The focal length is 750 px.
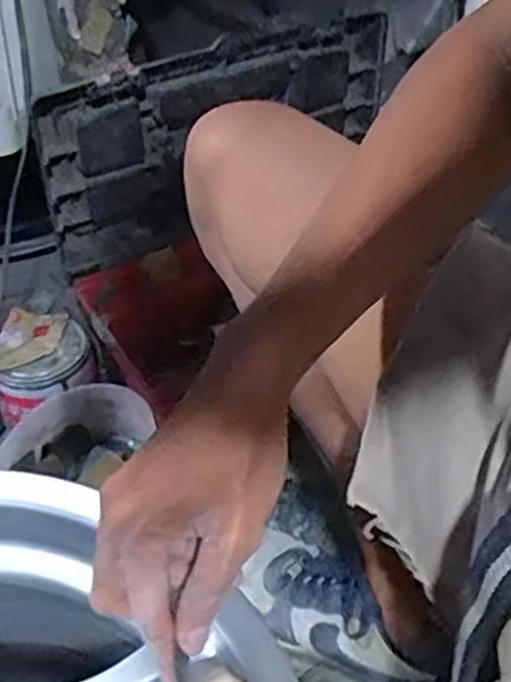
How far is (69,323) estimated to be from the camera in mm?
765

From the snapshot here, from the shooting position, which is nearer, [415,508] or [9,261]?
[415,508]

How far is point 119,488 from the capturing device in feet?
1.152

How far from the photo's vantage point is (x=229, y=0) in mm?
1709

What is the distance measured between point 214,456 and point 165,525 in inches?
1.50

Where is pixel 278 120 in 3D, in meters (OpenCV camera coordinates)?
(0.015, -0.144, 0.481)

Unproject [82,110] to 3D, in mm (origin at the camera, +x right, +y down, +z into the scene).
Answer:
(-165, -219, 698)

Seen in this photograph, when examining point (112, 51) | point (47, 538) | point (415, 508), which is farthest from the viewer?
point (112, 51)

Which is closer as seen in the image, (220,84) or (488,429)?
(488,429)

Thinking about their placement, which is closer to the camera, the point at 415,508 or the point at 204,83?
the point at 415,508

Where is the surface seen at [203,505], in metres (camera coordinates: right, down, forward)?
(-0.024, 0.075, 0.349)

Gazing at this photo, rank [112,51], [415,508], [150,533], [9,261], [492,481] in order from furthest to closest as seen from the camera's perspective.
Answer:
[9,261] > [112,51] > [415,508] > [492,481] > [150,533]

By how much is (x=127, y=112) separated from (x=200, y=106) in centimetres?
8.6

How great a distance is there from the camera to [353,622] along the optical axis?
0.583 m

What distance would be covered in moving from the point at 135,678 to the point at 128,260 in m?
0.491

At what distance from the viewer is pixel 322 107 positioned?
864mm

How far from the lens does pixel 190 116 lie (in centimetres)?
77.0

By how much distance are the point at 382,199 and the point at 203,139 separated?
6.77 inches

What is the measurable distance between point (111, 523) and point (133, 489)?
2.2cm

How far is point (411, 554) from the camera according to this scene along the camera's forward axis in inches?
17.98

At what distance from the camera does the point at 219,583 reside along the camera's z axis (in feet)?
1.182

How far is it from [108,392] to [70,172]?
22.1 cm

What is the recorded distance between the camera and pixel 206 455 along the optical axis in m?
0.343
